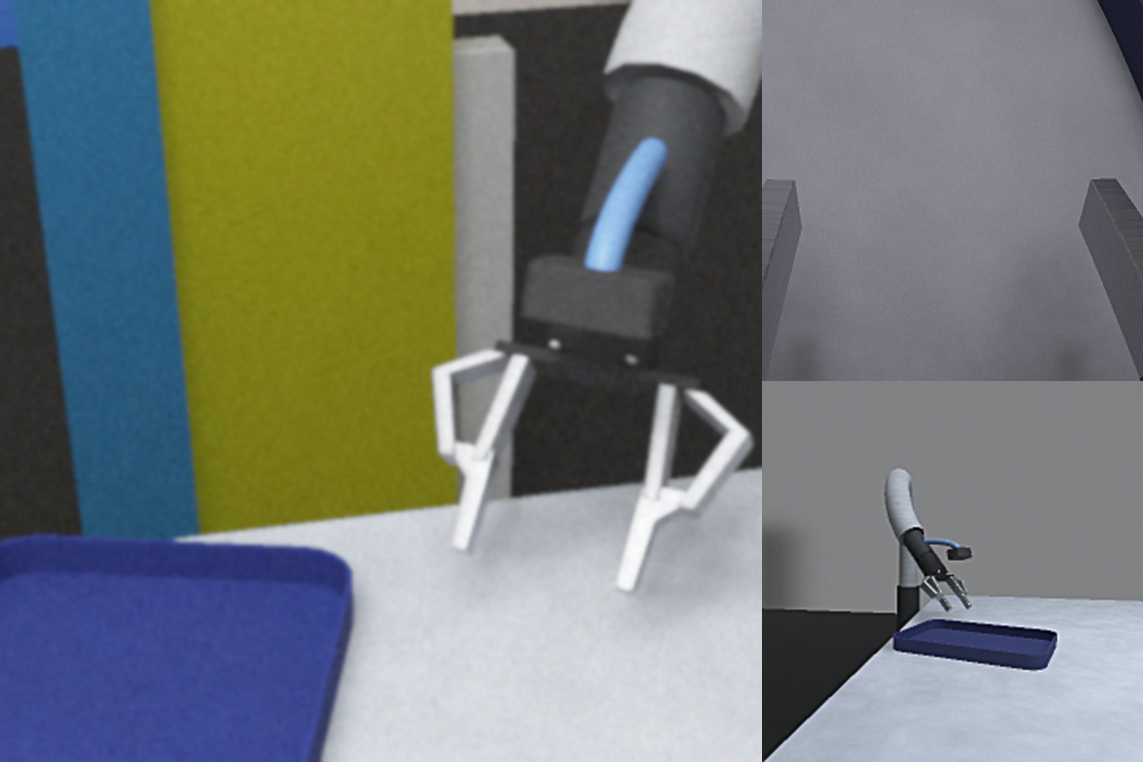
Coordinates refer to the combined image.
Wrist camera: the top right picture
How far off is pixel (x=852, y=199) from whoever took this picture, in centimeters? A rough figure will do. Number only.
14
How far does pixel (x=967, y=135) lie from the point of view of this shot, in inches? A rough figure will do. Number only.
6
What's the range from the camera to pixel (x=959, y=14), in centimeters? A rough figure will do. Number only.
15
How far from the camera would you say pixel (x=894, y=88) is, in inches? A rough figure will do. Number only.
6
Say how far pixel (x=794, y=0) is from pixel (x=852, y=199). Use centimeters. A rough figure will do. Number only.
7
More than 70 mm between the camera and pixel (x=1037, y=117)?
Yep
